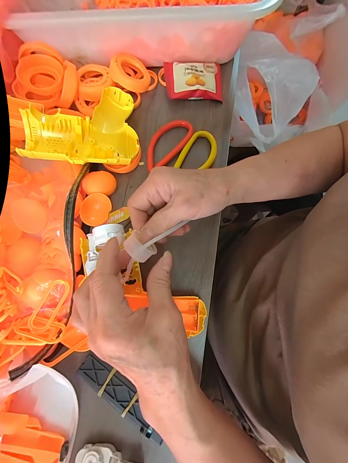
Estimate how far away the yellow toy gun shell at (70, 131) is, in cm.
26.8
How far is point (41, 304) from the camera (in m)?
0.205
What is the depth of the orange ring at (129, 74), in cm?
29.4
